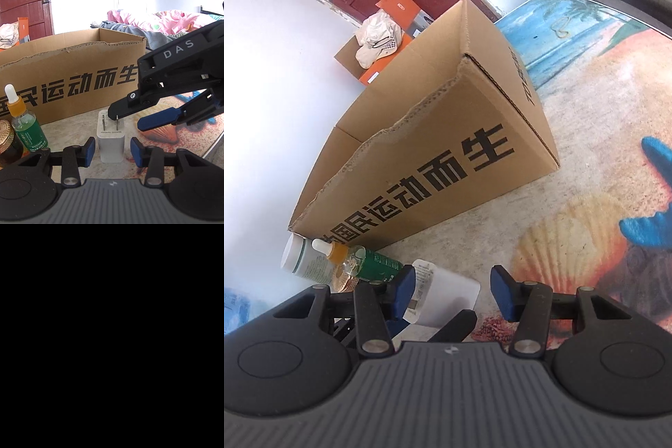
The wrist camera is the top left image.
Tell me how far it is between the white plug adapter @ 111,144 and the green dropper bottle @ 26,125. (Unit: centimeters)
9.5

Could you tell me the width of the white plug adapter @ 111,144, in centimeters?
2.4

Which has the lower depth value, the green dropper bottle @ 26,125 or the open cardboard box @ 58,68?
green dropper bottle

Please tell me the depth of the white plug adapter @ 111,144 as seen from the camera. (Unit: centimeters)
12.4

